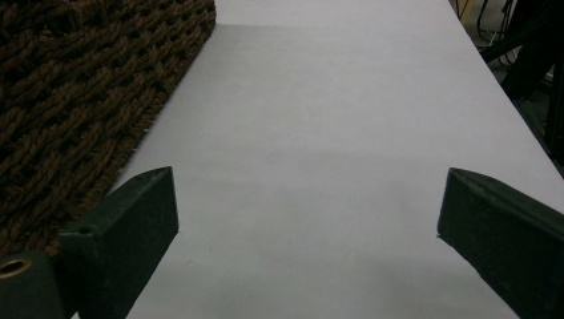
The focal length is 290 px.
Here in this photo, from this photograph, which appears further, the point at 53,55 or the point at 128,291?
the point at 53,55

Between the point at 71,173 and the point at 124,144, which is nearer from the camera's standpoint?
the point at 71,173

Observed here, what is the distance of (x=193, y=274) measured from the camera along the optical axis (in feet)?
0.487

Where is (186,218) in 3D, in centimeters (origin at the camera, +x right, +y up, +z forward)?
(-5.6, -3.5, 17.2)

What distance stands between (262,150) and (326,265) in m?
0.092

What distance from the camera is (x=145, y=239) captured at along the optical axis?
75mm

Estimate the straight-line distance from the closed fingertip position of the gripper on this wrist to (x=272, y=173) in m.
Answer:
0.082

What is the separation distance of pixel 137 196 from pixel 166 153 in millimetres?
146

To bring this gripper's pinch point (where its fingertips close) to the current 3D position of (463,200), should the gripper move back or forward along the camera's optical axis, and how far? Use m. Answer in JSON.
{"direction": "back", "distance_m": 0.028}

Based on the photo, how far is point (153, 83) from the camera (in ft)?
0.754

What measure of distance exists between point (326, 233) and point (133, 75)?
0.170 metres

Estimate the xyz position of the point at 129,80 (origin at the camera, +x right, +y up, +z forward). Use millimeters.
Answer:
(-105, 56, 200)

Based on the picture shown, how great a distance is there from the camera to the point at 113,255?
6.2cm

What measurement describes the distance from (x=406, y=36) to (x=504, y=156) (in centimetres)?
18.0

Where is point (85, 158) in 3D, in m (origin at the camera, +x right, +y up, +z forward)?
(-0.114, 0.001, 0.167)

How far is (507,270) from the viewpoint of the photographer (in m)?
0.073

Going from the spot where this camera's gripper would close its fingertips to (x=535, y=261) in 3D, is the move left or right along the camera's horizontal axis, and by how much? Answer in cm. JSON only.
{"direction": "right", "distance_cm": 4.9}

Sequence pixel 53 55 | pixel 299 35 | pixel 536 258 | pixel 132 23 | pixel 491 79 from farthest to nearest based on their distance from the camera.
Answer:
pixel 299 35 > pixel 491 79 > pixel 132 23 > pixel 53 55 > pixel 536 258

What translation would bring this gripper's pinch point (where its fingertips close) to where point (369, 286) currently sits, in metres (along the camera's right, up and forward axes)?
(0.035, -0.054, 0.030)

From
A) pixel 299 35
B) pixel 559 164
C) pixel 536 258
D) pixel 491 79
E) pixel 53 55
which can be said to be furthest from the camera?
pixel 559 164

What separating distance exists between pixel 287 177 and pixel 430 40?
0.244 metres

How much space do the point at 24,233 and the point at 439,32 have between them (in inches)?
15.63

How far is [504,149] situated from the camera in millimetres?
203

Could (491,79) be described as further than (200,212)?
Yes

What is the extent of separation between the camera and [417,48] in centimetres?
30.0

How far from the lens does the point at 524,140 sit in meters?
0.209

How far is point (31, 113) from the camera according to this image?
0.442ft
